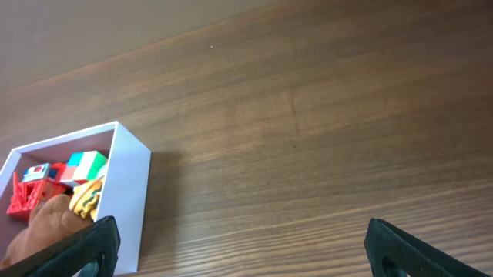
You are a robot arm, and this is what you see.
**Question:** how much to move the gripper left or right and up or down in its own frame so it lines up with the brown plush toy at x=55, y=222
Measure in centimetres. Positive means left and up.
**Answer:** [+23.4, -15.2]

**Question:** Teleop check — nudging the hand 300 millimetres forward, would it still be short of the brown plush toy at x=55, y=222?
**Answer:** No.

